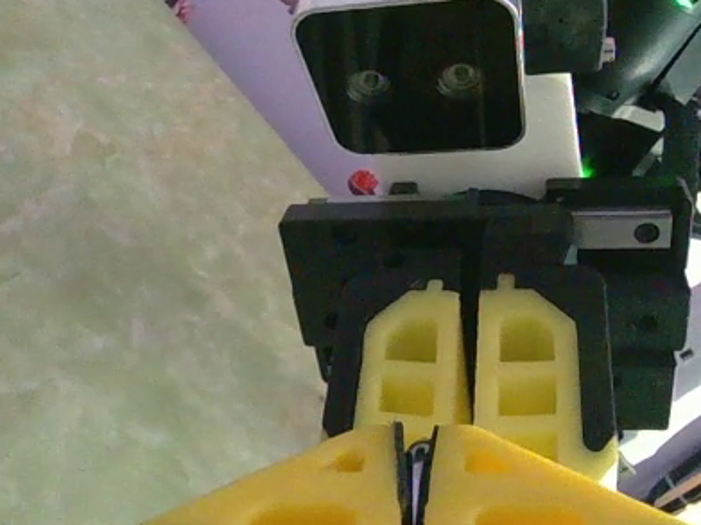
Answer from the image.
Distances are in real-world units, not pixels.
Straight-line distance, the spot at pixel (45, 364) to the spot at pixel (379, 432)? Tell me briefly. ~31.0 cm
Straight-line distance, the spot at pixel (671, 384) to the spot at pixel (225, 350)? Tell me briefly. ~33.1 cm
Straight-line distance, the spot at pixel (630, 387) to the spot at pixel (603, 120)? Tell me briefly. ~10.9 cm
Is the separation between the spot at pixel (29, 452) and the camera under 70 cm? Write 1 for yes and 0 for no. 1
the spot at pixel (630, 387) further than 40 cm from cam
Write 1 for yes and 0 for no. 0
For my depth test, please say which of the spot at pixel (225, 350) and the spot at pixel (671, 384) is the farther object. Tell me briefly. The spot at pixel (225, 350) is the more distant one.
So is the spot at pixel (45, 364) further from the camera than 20 cm, would you say? Write 1 for yes and 0 for no. 1
camera to the spot at pixel (379, 432) distance pls
Tell me briefly. 8.7 cm, roughly.
